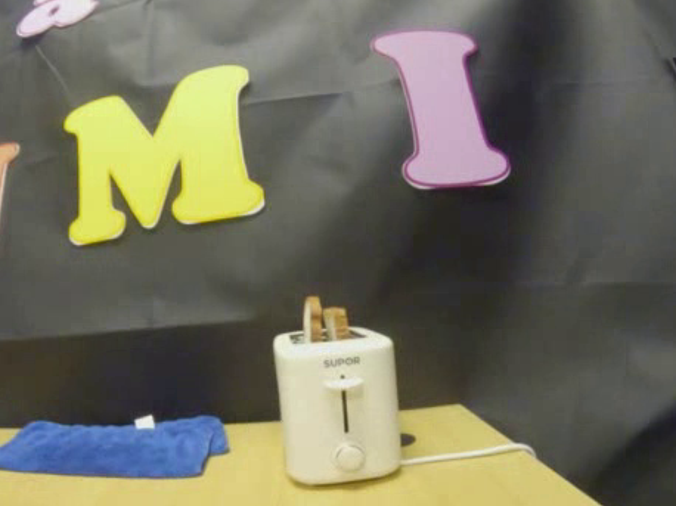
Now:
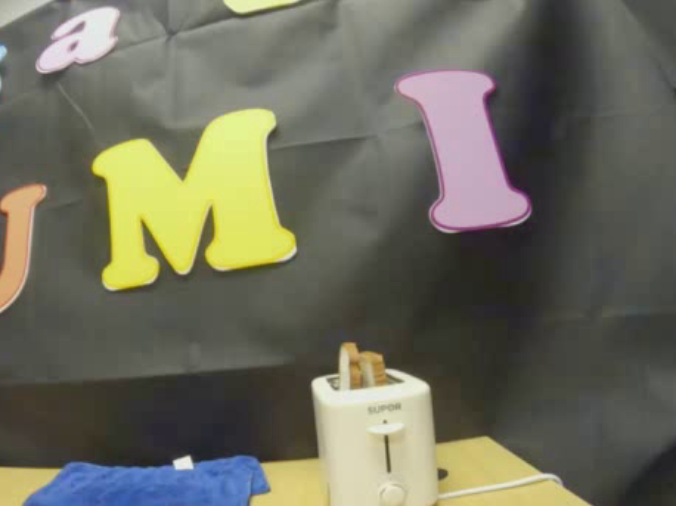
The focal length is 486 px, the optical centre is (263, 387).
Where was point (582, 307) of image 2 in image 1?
[561, 273]
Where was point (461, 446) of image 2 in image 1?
[431, 413]
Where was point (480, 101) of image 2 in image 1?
[460, 61]
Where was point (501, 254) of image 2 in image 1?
[477, 216]
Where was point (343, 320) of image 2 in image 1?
[309, 276]
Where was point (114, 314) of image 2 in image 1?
[79, 270]
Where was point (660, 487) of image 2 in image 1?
[640, 466]
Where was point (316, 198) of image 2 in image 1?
[287, 153]
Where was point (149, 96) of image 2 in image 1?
[125, 56]
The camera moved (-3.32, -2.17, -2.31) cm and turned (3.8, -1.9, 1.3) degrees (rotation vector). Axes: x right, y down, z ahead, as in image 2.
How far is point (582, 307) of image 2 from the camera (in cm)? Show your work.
Same point in image 1: (561, 273)
Lens distortion: too large to triangulate
Estimated depth ≈ 61.0 cm
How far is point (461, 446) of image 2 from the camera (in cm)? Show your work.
Same point in image 1: (431, 413)
Lens distortion: too large to triangulate
Estimated depth ≈ 73.7 cm
